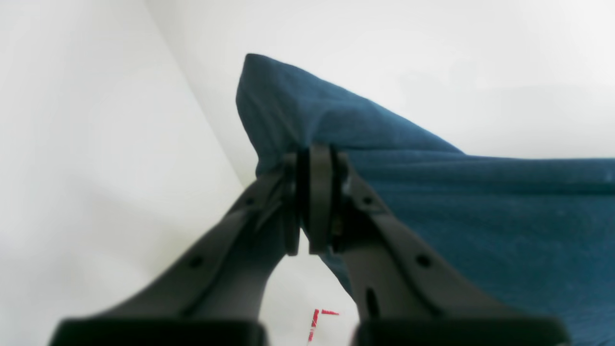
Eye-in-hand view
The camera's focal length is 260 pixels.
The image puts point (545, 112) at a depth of 52.4 cm.
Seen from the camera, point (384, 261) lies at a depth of 6.8 cm.
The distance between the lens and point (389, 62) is 52.5 cm.
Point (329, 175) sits 9.7 cm from the camera.
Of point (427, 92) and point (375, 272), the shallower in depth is point (375, 272).
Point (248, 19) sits 51.8 cm from the camera.
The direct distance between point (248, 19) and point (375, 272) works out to 57.7 cm.
